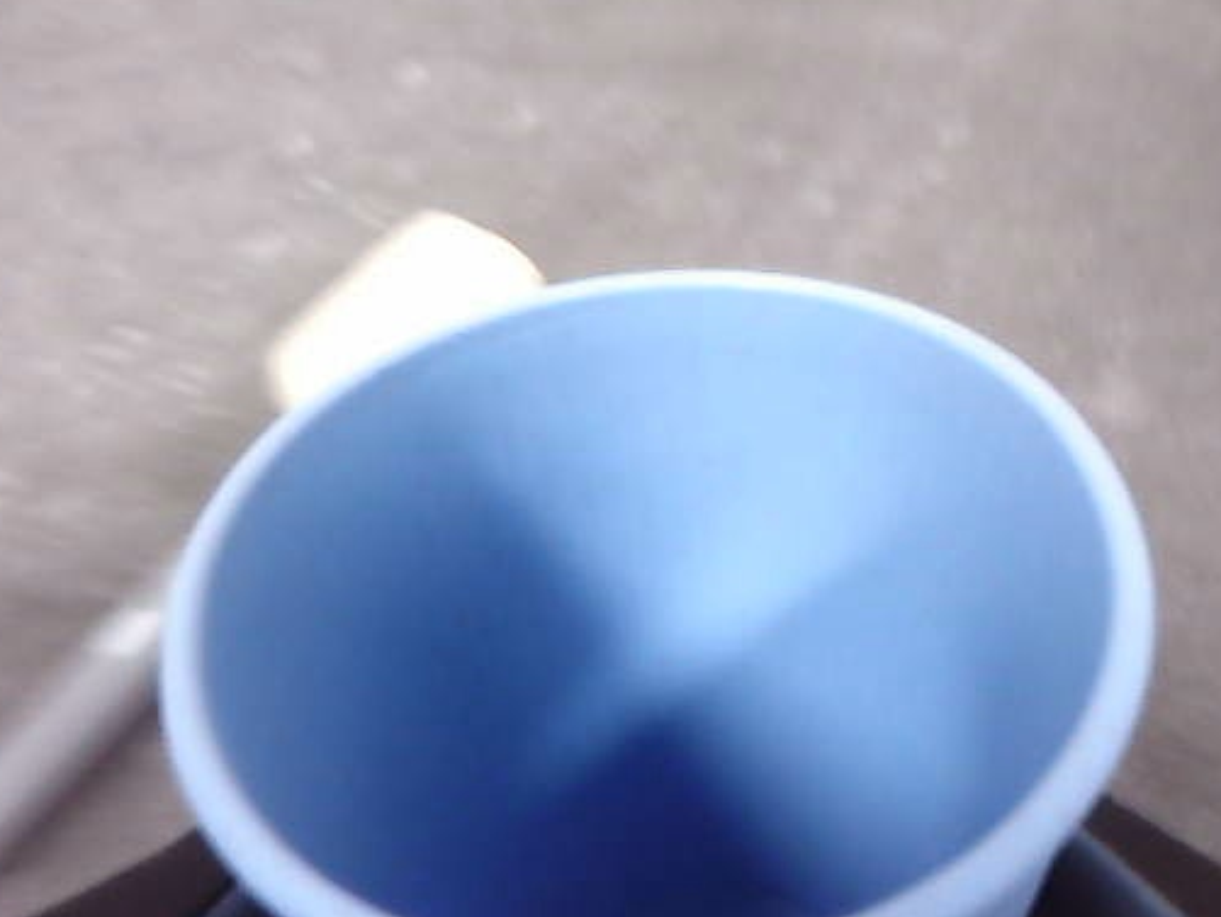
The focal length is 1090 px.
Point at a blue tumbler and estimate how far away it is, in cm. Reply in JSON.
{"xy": [667, 694], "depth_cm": 14.4}
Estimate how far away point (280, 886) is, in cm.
6.7
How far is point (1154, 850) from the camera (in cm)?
10.1
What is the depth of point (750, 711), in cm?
14.3
